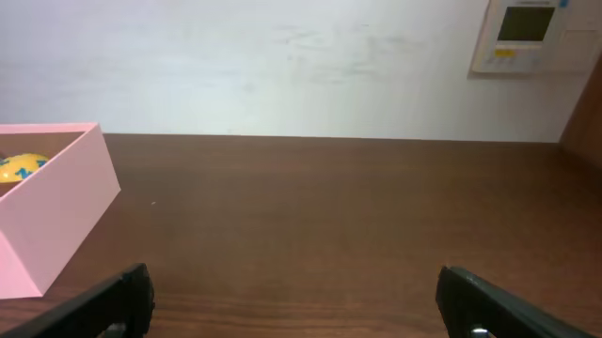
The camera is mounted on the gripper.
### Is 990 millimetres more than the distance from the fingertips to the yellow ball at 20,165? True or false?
True.

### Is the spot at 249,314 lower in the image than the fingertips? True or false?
True.

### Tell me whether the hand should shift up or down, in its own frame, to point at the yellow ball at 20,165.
Down.

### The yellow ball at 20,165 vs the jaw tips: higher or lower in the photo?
Higher.

